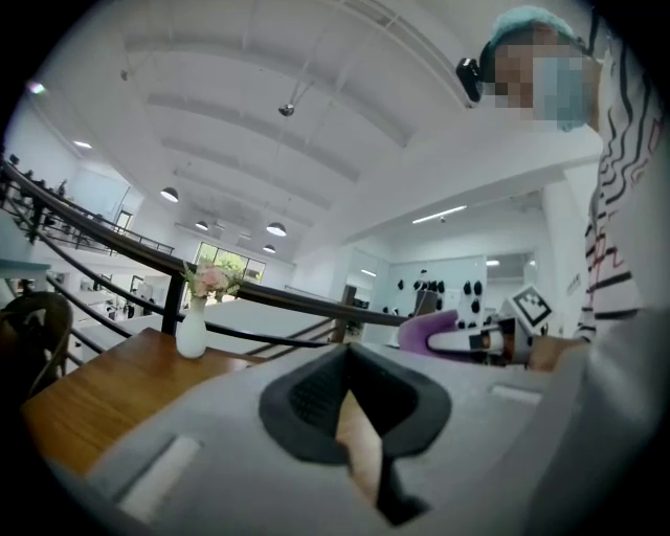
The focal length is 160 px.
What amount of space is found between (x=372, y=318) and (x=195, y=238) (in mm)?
6816

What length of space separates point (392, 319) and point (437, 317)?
3.550 ft

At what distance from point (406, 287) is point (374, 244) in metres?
1.678

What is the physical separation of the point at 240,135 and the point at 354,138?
2661mm

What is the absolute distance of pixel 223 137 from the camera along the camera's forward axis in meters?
2.657

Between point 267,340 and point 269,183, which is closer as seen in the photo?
point 267,340

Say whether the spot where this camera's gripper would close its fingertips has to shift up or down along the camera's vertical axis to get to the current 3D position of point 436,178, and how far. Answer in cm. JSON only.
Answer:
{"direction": "up", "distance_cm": 116.5}

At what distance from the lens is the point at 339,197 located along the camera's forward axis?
4325 millimetres

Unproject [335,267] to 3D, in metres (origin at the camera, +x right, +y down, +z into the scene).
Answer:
(-0.145, 0.007, 3.751)

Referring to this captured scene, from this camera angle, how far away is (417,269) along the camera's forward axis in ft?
14.760

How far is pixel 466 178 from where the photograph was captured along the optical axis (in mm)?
1292

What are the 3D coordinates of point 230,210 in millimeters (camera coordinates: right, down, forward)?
(-4056, -2065, 4924)

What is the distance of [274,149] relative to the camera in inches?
120.70

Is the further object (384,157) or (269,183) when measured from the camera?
(269,183)

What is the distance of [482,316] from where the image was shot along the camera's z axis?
272.7 centimetres

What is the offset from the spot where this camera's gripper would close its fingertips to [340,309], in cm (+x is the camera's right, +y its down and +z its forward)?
(-1.3, 20.4, 83.1)

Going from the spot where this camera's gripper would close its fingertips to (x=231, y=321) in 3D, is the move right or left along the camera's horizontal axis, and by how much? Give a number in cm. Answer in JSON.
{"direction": "left", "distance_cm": 138.9}

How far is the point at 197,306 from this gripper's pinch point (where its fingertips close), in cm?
59.2

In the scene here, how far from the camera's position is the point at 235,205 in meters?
4.689

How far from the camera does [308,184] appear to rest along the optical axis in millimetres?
4042

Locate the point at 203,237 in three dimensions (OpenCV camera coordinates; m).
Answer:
(-5.111, -1.116, 4.717)

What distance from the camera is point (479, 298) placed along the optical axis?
287.7 cm

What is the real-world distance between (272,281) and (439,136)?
20.505 feet

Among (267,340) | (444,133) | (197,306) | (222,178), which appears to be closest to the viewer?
(197,306)

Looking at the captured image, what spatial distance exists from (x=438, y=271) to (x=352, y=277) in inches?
98.55

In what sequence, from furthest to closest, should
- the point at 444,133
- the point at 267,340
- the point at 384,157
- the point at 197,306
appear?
the point at 384,157, the point at 444,133, the point at 267,340, the point at 197,306

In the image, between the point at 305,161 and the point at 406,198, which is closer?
the point at 406,198
